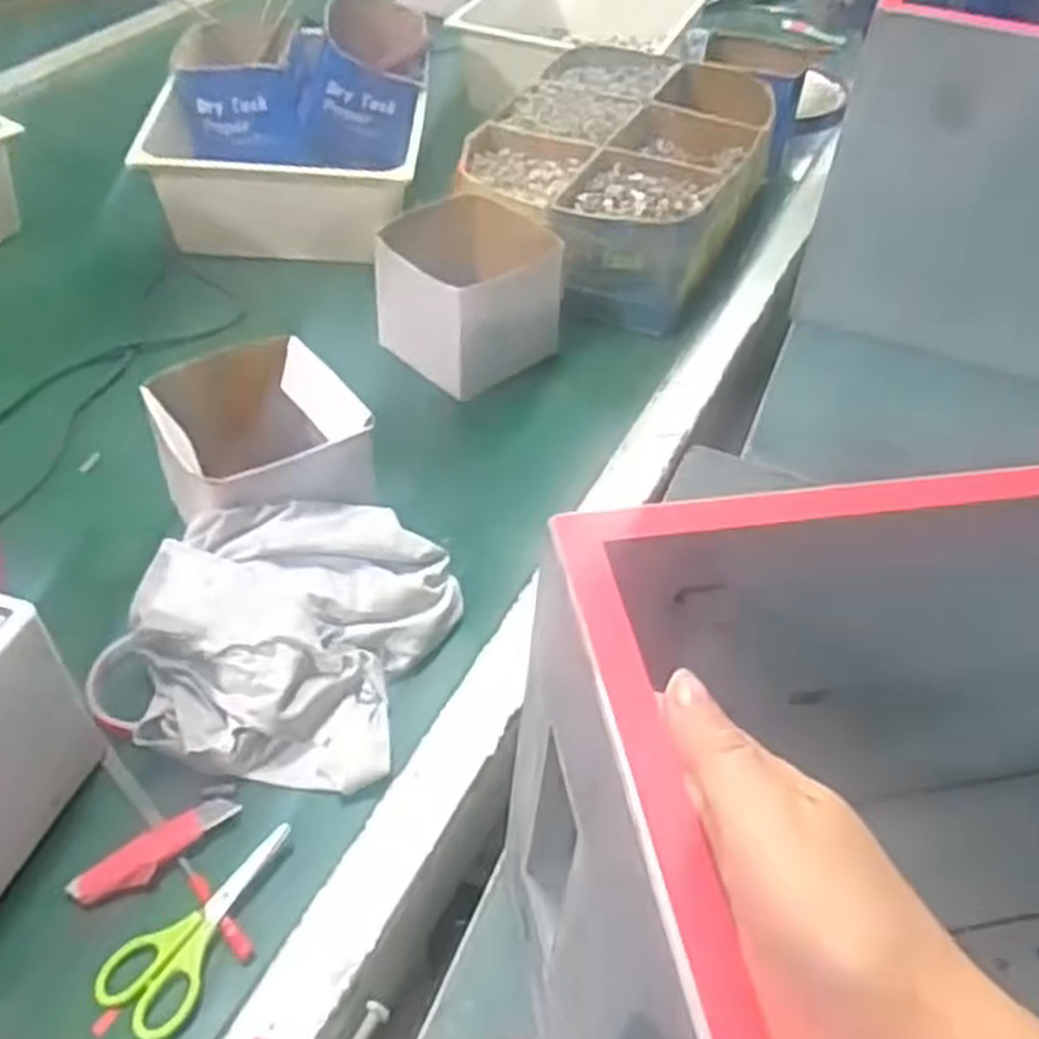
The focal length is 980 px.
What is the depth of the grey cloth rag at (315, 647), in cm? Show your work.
Opposite edges: (129, 618), (461, 618)
Actual size across the view ≈ 22.7 cm
Size in pixels = 461 - 129 = 332 px
Depth = focal length × actual size / size in pixels = 980 × 22.7 / 332 = 67.0 cm
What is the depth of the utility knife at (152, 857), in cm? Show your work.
Opposite edges: (78, 903), (230, 800)
Actual size across the view ≈ 11.2 cm
Size in pixels = √((230 - 78)² + (903 - 800)²) = 184 px
Depth = focal length × actual size / size in pixels = 980 × 11.2 / 184 = 59.7 cm
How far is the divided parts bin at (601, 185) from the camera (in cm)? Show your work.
Opposite edges: (751, 73), (597, 318)
Actual size across the view ≈ 31.9 cm
Size in pixels = √((751 - 597)² + (318 - 73)²) = 289 px
Depth = focal length × actual size / size in pixels = 980 × 31.9 / 289 = 108.2 cm
